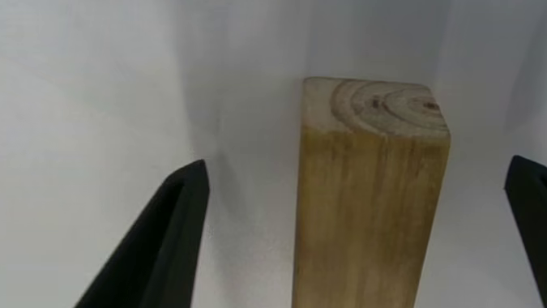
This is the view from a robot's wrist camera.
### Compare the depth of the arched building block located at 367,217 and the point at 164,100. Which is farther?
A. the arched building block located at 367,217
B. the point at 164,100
B

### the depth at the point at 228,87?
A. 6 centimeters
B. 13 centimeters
B

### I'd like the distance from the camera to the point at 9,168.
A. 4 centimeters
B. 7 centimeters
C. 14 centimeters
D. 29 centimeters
C

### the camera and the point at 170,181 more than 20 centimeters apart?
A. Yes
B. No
B

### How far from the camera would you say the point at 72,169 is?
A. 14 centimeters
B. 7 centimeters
A

